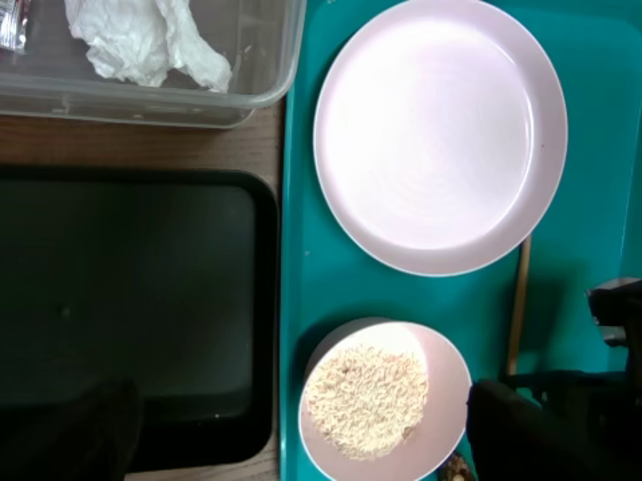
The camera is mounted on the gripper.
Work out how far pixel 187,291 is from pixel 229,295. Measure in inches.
approx 1.1 in
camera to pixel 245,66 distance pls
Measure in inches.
10.9 in from the camera.
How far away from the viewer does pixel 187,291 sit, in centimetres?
29.0 cm from the camera.
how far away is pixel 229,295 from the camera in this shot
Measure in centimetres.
About 29.7 cm.
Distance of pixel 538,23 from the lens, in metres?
That's 0.321 m.
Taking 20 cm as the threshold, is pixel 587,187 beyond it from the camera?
yep
